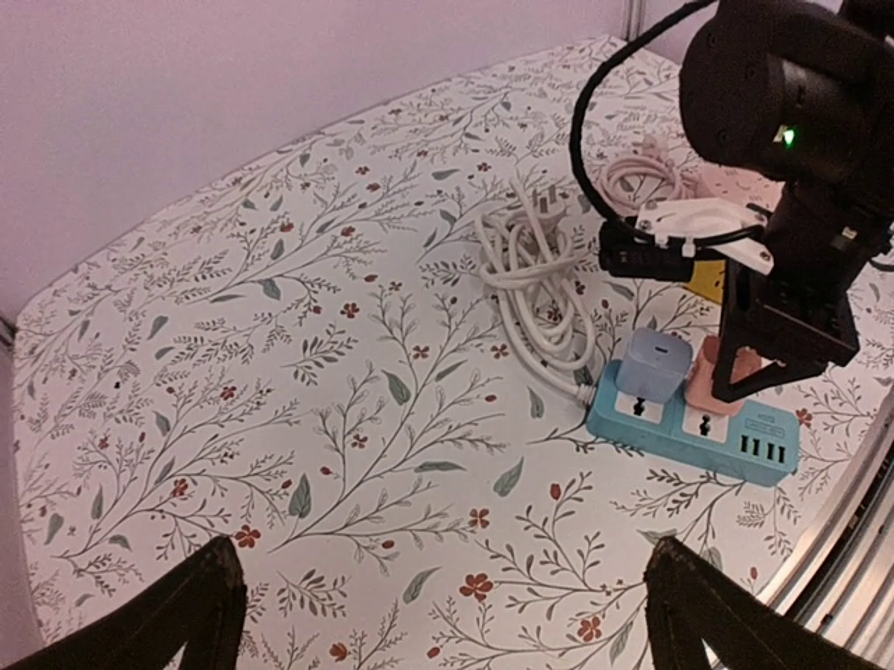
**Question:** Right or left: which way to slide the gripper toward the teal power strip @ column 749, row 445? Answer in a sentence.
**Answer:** Aligning the TCP with the teal power strip requires a shift to the right.

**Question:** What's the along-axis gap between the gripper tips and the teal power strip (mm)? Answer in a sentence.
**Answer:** The along-axis distance from the fingertips to the teal power strip works out to 151 mm.

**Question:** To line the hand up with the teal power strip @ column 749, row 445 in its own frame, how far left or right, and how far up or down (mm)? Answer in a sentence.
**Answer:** To center the teal power strip @ column 749, row 445 on the tool axis, the gripper moves 207 mm right and 100 mm down.

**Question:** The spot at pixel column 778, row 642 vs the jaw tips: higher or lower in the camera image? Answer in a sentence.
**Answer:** The spot at pixel column 778, row 642 is lower in the camera image.

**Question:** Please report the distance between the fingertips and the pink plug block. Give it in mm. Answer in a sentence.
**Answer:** The Euclidean distance from the gripper fingertips to the pink plug block is 253 mm.

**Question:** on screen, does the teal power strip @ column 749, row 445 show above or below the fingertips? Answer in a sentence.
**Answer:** The teal power strip @ column 749, row 445 appears above the fingertips in the picture.

